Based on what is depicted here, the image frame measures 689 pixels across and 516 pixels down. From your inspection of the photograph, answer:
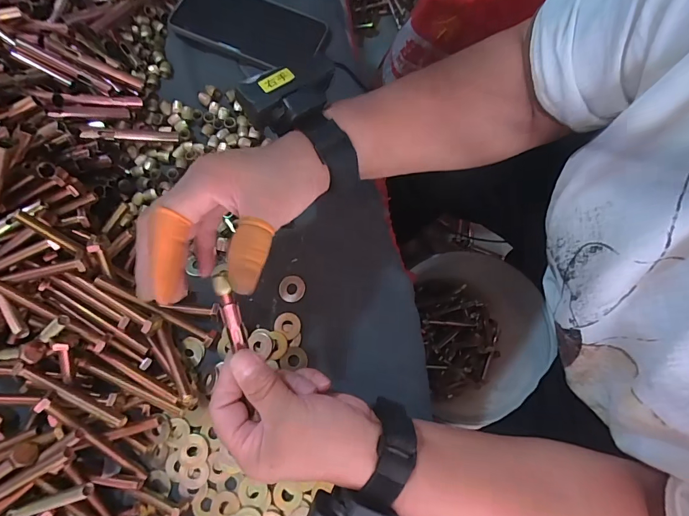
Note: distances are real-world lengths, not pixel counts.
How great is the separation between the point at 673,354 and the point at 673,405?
3.6 cm

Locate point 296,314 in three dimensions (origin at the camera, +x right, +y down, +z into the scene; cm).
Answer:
(-4.4, 5.2, 34.4)

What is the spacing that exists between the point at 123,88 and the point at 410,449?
41.8cm

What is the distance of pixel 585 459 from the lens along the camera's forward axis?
29.0cm

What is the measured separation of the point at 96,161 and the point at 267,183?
23.0 centimetres

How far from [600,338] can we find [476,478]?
0.486ft

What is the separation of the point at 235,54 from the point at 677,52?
0.38 meters

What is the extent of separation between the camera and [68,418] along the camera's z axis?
29.5 centimetres

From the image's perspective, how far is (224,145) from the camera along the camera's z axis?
15.21 inches

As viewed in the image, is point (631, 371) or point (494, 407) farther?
point (494, 407)

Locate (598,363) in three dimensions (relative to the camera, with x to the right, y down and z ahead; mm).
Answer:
(212, 88, 313)

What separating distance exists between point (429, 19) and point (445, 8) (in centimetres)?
2.6

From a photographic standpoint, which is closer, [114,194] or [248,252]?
[248,252]

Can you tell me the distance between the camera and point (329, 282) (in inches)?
13.60

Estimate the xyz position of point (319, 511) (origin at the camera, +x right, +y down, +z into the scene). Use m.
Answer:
(-0.015, 0.157, 0.233)

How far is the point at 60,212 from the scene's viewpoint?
1.047 feet

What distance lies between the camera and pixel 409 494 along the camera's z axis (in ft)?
0.77

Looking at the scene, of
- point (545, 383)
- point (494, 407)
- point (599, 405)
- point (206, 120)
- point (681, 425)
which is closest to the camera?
point (681, 425)

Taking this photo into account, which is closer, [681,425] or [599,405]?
[681,425]

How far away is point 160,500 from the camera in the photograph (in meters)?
0.31

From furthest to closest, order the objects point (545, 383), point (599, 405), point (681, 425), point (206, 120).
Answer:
point (545, 383) > point (206, 120) > point (599, 405) > point (681, 425)

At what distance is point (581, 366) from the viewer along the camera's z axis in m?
0.33

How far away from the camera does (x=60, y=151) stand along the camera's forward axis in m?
0.35
